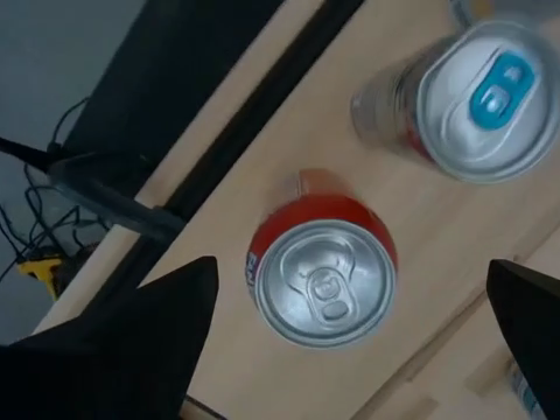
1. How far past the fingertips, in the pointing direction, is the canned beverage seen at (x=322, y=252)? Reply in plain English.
It's 3 centimetres.
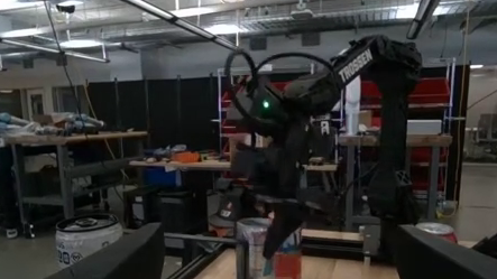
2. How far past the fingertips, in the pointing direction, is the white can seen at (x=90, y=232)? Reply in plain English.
It's 18 centimetres.
